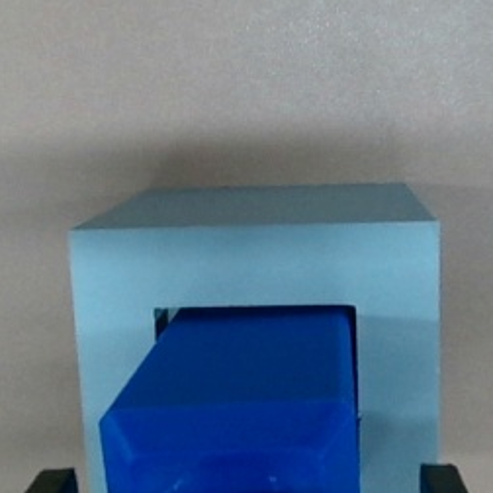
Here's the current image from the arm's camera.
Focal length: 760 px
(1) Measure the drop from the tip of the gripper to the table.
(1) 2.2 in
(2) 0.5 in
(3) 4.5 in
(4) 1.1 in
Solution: 3
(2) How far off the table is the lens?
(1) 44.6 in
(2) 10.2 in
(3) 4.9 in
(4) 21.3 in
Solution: 2
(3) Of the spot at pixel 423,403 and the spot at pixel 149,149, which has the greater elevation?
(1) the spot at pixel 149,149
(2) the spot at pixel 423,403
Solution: 2
